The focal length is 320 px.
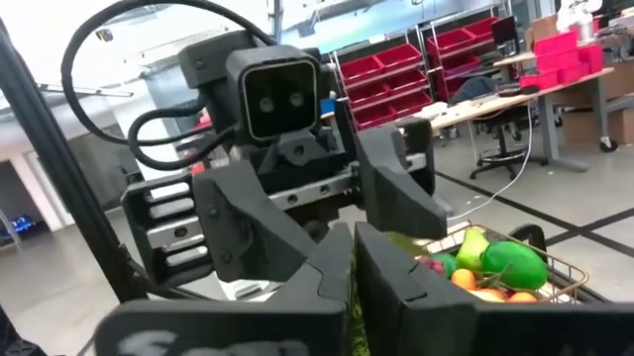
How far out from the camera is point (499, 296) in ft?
1.385

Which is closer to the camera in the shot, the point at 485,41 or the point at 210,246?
the point at 210,246

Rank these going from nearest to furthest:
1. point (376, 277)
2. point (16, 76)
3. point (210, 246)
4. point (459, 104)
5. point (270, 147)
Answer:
point (376, 277) < point (210, 246) < point (270, 147) < point (16, 76) < point (459, 104)

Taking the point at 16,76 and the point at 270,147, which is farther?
the point at 16,76

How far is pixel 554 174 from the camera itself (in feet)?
8.965

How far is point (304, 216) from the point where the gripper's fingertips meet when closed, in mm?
89

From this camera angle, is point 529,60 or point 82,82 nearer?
point 529,60

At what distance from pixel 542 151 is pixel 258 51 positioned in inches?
141.56

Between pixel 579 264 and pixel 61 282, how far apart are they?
5027 millimetres

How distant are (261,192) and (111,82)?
17.430ft

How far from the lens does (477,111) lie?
244.2 centimetres

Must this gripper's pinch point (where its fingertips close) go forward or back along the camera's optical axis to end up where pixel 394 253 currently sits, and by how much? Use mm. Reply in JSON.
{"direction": "back", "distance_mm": 30}

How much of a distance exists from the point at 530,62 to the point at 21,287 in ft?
21.199

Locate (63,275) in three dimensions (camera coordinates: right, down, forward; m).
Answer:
(-3.239, 1.218, 4.041)

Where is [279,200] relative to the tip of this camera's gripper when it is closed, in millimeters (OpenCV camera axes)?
(-32, -7, 71)

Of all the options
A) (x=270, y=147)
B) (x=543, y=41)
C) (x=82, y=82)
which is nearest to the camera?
(x=270, y=147)

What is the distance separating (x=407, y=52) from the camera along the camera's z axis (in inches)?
171.10

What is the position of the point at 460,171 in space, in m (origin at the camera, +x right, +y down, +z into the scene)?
(1.527, -0.090, 3.444)

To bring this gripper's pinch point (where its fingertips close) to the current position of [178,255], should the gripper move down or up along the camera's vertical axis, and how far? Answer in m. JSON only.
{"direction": "down", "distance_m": 0.023}

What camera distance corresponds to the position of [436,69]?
4.396 metres

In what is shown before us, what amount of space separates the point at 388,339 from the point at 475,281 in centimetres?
47.5

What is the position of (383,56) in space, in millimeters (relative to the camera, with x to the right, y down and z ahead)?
(891, -1675, 4348)

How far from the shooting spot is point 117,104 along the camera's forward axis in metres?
4.940

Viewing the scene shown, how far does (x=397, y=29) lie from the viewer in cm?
475.5

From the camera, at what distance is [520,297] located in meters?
0.416

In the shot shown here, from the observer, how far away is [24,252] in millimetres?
5541

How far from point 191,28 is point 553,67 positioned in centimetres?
417.4
